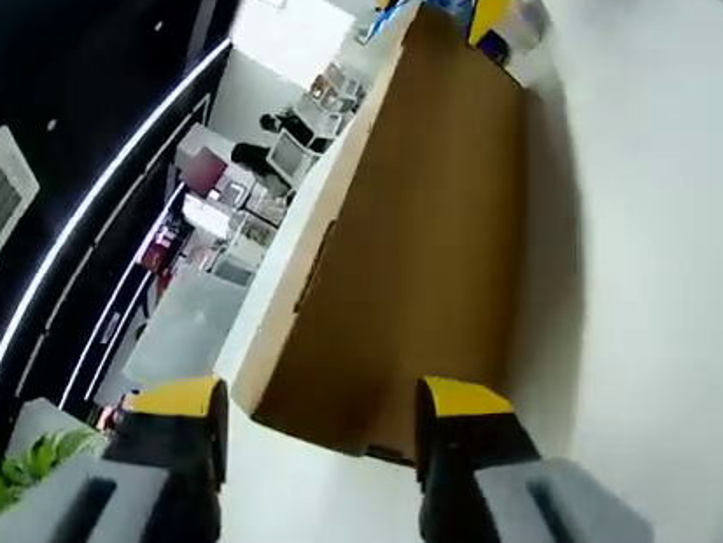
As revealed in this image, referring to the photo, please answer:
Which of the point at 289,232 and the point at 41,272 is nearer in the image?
the point at 289,232

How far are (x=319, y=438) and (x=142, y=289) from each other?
516.7 cm

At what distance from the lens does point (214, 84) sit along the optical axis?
445.2cm

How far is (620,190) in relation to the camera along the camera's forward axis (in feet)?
0.510

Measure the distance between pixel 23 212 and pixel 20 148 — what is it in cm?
53.3

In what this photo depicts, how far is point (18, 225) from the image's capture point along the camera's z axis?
6.865 ft

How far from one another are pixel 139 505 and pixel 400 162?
0.165 meters

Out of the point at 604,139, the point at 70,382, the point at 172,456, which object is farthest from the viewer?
the point at 70,382

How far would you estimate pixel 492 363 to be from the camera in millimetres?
176

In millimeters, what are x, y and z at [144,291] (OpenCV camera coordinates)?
(-2917, 352, 4392)

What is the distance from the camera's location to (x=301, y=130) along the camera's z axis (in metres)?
3.353

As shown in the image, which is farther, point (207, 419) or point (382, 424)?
point (382, 424)

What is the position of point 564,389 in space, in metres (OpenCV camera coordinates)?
(0.092, 0.055, 0.143)

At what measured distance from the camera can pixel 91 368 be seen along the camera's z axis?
4.049 meters

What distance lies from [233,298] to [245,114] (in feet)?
14.666

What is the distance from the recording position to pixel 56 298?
3.490 m

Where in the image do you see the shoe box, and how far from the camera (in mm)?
[410, 253], 161 mm

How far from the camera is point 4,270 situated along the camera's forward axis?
2.088 metres
